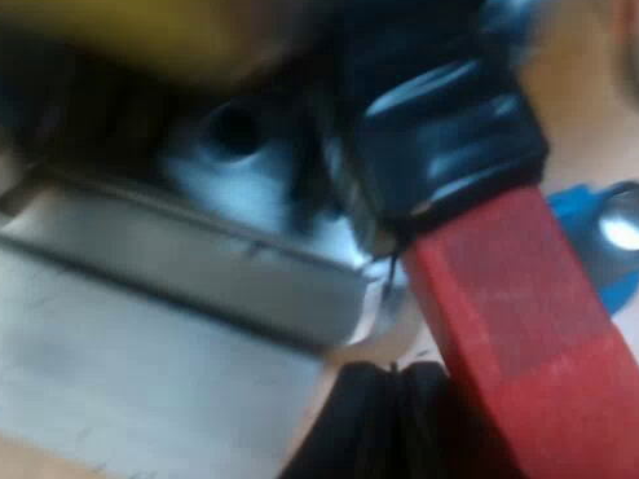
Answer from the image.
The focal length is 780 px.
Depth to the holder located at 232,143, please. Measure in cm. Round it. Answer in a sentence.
The range from the camera to the holder located at 232,143 is 25 cm.
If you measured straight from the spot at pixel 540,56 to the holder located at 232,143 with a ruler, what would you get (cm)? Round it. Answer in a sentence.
The segment joining the spot at pixel 540,56 and the holder located at 232,143 has a length of 14 cm.
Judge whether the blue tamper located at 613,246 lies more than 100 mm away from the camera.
yes
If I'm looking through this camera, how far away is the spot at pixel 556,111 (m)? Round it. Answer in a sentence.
The z-distance from the camera to the spot at pixel 556,111 is 0.31 m.
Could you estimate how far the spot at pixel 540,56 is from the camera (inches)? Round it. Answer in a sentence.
The range from the camera to the spot at pixel 540,56 is 12 in.
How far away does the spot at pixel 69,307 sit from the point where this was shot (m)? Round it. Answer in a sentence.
Relative to the camera, the spot at pixel 69,307 sits at a depth of 0.25 m.
